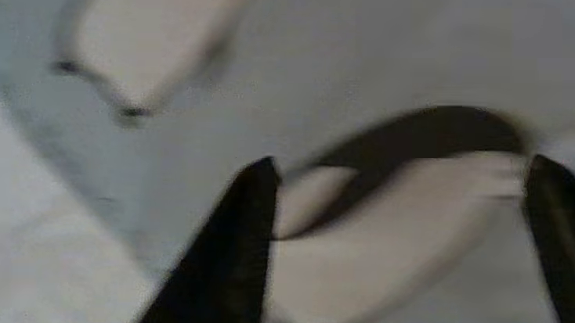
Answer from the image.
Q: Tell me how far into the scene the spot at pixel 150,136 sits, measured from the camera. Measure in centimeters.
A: 23.9 centimeters
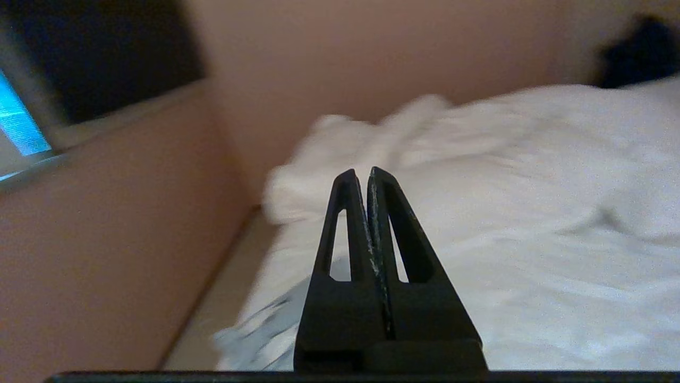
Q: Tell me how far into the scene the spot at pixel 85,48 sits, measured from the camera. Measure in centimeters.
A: 141.9 centimeters
